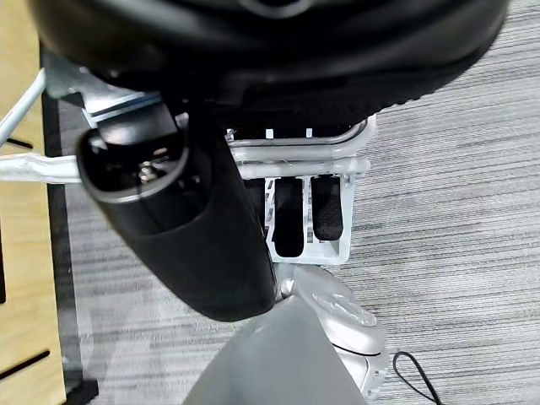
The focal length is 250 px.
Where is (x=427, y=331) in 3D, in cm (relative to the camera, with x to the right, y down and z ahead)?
(32.8, 25.1, 53.0)

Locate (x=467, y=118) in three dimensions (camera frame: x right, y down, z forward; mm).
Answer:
(411, -189, 530)

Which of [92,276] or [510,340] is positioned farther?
[92,276]

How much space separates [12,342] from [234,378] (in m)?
0.598

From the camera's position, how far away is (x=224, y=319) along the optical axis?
0.087 meters

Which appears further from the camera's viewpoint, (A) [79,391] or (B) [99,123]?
(A) [79,391]

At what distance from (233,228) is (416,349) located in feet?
2.076

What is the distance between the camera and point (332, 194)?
0.404 feet

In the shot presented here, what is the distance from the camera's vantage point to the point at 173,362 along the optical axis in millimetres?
605

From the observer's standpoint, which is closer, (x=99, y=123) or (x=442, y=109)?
(x=99, y=123)

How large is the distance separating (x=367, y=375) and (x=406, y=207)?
38.0cm

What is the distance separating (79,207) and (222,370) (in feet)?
2.373

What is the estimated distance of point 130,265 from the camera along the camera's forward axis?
63.3 cm

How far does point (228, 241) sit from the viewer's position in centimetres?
6.4

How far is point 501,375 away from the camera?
0.504m

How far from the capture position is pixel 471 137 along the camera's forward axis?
528 mm

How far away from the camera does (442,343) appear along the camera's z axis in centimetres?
52.5

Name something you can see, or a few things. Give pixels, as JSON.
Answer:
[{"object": "handle", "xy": [295, 153]}]
